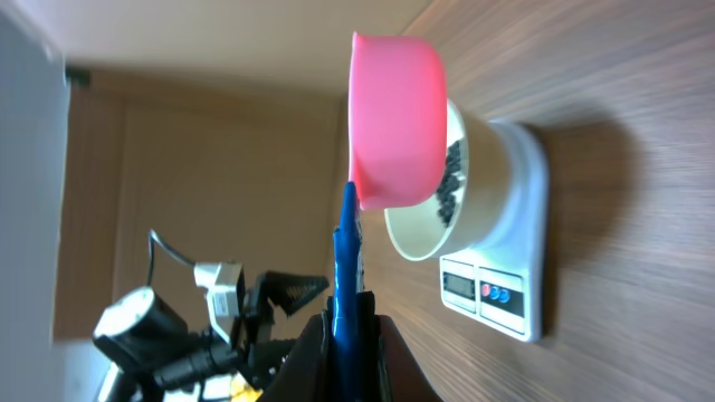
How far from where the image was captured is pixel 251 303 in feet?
1.336

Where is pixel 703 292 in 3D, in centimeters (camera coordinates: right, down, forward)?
(21.6, 5.7, 22.2)

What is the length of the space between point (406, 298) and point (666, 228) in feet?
1.342

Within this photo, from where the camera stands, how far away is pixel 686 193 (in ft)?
0.767

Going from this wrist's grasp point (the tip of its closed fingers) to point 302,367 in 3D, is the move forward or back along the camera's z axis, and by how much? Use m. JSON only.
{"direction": "back", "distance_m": 0.028}

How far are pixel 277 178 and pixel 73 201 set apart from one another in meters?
0.549

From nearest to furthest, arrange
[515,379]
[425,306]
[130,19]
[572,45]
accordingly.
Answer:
[572,45] → [515,379] → [425,306] → [130,19]

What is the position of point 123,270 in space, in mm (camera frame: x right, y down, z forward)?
(-649, 199, 1013)

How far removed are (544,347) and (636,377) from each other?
81mm

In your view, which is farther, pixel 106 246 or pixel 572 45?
pixel 106 246

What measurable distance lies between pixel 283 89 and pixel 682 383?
3.478 feet

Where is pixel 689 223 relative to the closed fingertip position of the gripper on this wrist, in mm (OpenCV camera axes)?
(216, -20, 136)

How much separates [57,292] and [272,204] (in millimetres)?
619

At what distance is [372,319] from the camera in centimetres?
8.4

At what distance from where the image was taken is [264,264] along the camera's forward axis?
3.615ft

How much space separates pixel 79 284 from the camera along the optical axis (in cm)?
98.8

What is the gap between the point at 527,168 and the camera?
33.6cm

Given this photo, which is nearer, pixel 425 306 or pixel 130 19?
pixel 425 306

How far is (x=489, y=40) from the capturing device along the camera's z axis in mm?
445

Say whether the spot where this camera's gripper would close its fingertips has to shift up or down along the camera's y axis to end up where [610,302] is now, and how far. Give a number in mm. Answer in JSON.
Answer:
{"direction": "down", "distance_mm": 43}

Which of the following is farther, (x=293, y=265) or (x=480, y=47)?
(x=293, y=265)

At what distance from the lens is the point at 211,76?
1033mm

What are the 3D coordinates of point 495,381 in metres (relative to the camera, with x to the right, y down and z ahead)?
(0.152, 0.195, 0.387)

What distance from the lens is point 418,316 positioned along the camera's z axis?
562 millimetres

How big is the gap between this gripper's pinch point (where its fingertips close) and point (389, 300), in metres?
0.597

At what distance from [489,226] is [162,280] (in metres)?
0.976

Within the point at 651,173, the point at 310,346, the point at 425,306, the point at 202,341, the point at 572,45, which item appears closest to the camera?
the point at 310,346
